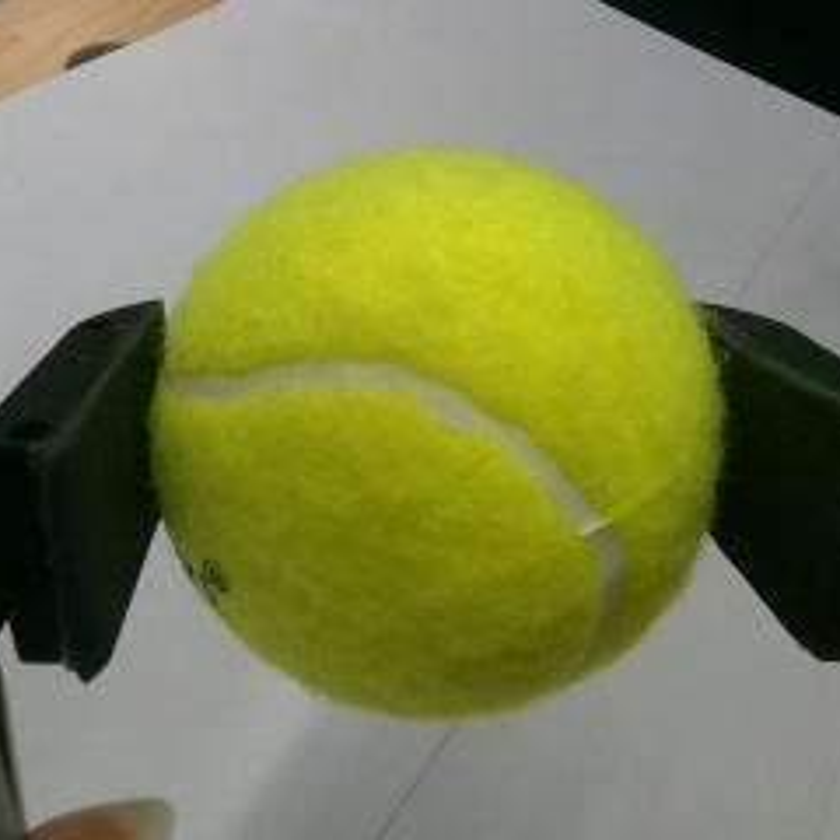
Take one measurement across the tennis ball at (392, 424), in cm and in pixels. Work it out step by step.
Actual span ≈ 6.6 cm
Opposite edges: (161, 380), (711, 486)
Apparent span = sqrt((711 - 161)^2 + (486 - 380)^2) = 560 px
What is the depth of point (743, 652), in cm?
22.7
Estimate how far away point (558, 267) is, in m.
0.080
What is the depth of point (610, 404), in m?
0.077
